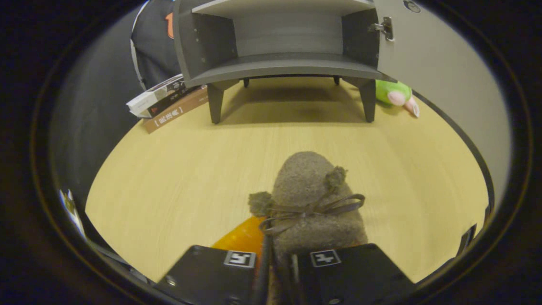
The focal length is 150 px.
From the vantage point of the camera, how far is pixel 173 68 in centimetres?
60.2

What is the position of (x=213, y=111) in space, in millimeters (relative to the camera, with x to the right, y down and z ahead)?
(-131, -105, 323)

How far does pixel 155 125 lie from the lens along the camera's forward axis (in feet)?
1.204

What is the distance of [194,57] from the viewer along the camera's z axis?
219 millimetres

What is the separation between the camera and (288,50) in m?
0.392

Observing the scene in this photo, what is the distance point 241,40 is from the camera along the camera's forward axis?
0.369 meters

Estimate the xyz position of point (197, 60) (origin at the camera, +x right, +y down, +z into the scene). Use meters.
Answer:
(-0.154, -0.213, 0.233)

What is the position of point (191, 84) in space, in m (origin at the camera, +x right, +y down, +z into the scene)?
(-0.153, -0.147, 0.238)

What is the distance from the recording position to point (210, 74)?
9.22 inches

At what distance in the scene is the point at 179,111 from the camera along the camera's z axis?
0.408m

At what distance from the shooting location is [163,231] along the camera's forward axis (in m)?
0.149

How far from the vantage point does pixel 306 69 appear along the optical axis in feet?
0.674
